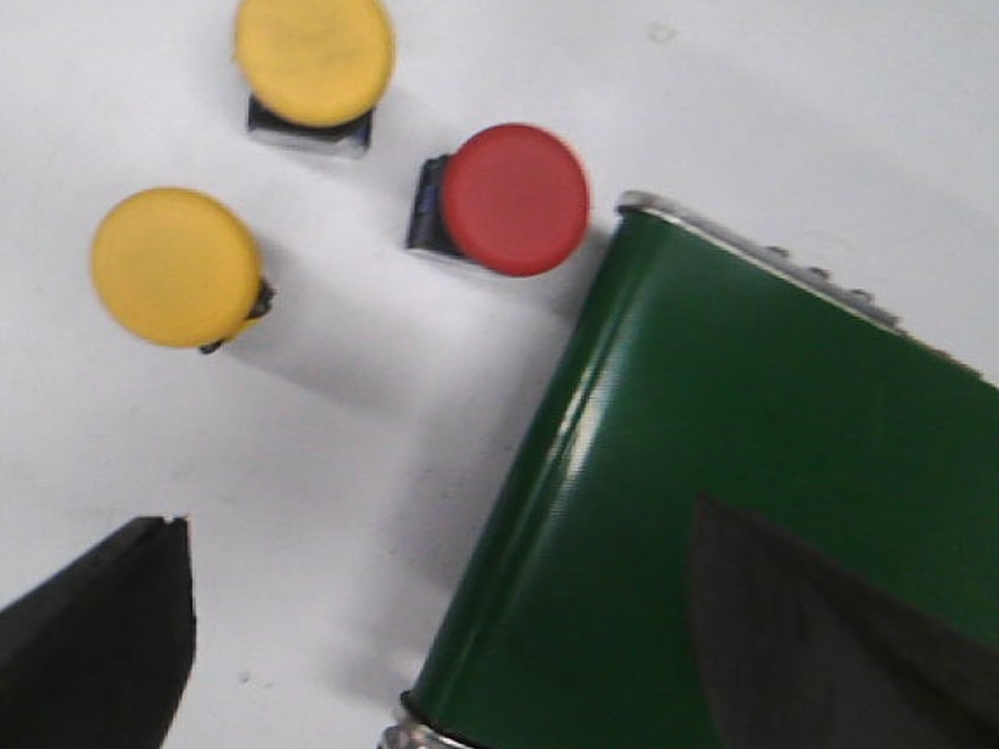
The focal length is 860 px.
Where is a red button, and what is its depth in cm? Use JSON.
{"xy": [515, 203], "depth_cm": 21.4}
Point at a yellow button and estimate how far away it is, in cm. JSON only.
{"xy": [317, 49], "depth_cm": 20.5}
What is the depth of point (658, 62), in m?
0.295
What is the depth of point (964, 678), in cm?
7.1
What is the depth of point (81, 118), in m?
0.266
